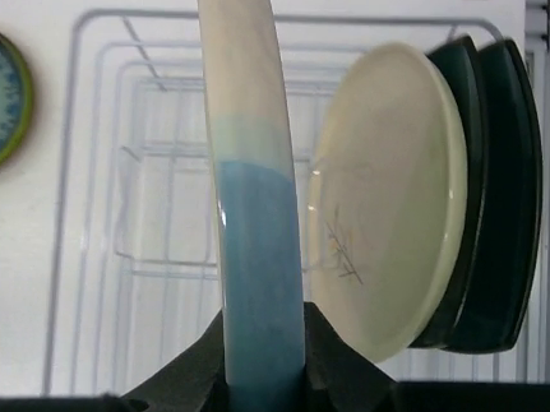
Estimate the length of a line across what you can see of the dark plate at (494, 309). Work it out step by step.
Physical span: about 15.8 cm
Edge pixels: (484, 352), (520, 55)
Apparent span = sqrt((520 - 484)^2 + (352 - 55)^2) = 299 px
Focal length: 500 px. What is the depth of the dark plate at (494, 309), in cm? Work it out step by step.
Depth = focal length * physical span / apparent span = 500 * 15.8 / 299 = 26.4 cm
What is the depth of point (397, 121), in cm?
29.9
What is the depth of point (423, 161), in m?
0.270
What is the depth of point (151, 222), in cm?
45.8
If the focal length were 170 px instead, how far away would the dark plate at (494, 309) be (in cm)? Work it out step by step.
Depth = focal length * physical span / apparent span = 170 * 15.8 / 299 = 9.0 cm
